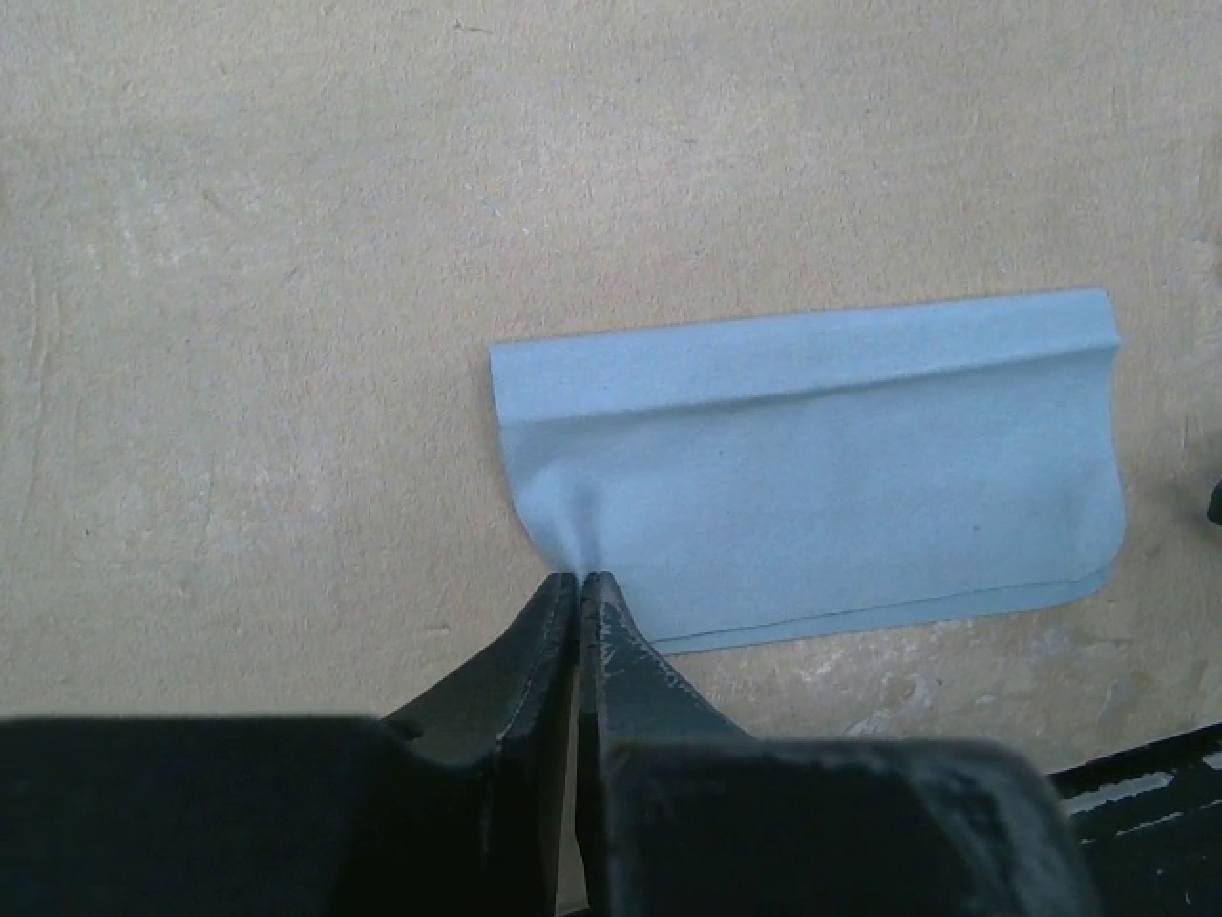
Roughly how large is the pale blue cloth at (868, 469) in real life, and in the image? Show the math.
Physical size ~ 13.6 cm
Endpoints: (515, 505), (1112, 445)
Size in pixels = sqrt((1112 - 515)**2 + (505 - 445)**2) = 600 px
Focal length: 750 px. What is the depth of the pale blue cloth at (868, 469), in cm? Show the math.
Depth = focal length * physical size / size in pixels = 750 * 13.6 / 600 = 17.0 cm
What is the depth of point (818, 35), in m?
0.164
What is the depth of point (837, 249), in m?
0.163
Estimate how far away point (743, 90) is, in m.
0.161
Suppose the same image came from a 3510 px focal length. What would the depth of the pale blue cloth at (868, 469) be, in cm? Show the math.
Depth = focal length * physical size / size in pixels = 3510 * 13.6 / 600 = 79.6 cm
